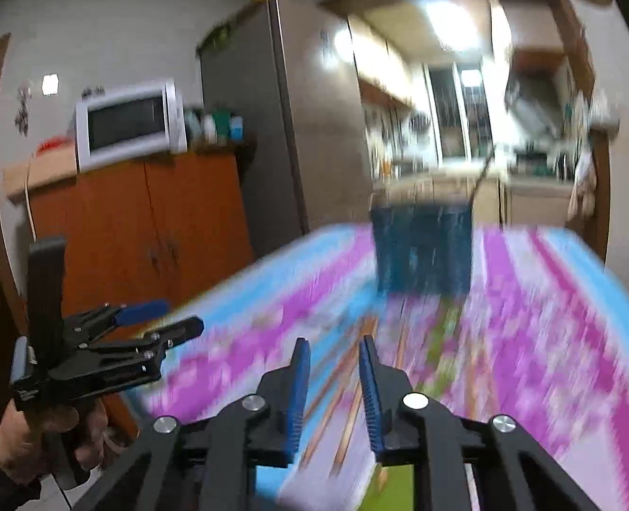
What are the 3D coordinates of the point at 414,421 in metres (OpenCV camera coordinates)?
(0.027, 0.045, 0.066)

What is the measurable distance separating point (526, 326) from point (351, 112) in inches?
51.55

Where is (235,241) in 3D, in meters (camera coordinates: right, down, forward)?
(-0.318, -0.059, 1.153)

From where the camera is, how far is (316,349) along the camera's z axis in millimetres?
332

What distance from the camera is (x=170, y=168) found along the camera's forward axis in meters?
0.897

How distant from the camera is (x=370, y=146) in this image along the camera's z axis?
9.452 feet

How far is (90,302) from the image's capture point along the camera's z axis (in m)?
0.678

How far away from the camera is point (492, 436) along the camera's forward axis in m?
0.054

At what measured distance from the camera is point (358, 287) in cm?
48.1

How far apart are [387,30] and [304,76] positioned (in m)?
1.988

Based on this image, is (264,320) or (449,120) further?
(449,120)

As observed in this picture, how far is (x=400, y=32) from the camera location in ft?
7.142

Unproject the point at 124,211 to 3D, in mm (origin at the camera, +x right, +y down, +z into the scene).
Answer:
(-600, -149, 770)

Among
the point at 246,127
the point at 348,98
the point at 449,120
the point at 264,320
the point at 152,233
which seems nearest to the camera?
the point at 264,320

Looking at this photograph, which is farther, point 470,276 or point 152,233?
point 152,233

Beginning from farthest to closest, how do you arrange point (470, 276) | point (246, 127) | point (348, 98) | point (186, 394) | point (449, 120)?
point (449, 120), point (348, 98), point (246, 127), point (470, 276), point (186, 394)

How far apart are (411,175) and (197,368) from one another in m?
3.006

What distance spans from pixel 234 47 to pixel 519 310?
4.822ft

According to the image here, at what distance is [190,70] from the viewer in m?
1.234

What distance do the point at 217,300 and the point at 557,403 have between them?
0.543m

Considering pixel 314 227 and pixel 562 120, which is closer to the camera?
pixel 314 227

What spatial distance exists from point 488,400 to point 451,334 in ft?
0.371

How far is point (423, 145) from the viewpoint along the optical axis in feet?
10.769
